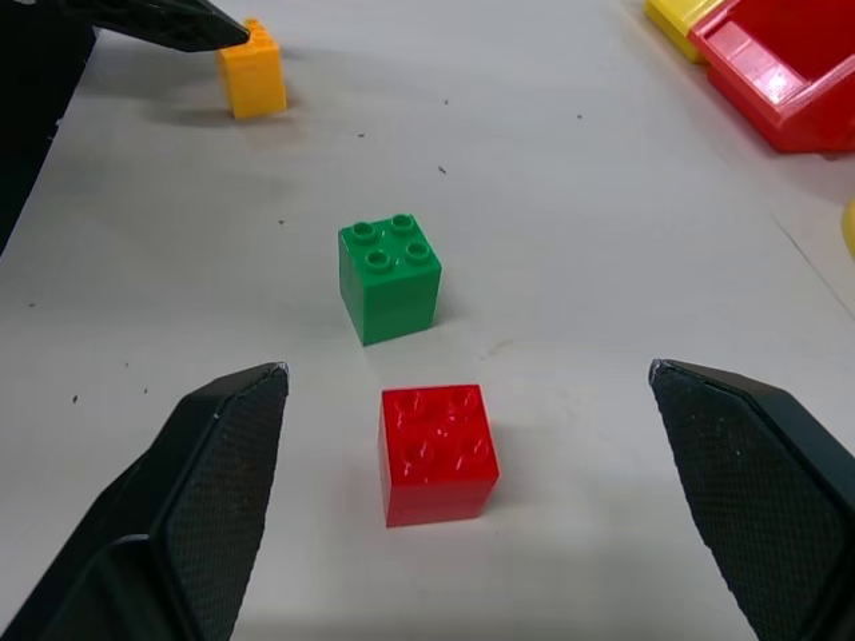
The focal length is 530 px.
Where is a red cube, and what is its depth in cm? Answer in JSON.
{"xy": [437, 454], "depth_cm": 15.0}
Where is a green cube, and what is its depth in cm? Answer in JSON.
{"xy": [390, 267], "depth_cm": 19.0}
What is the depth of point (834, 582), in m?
0.060
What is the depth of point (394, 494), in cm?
15.0
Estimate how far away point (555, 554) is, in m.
0.167
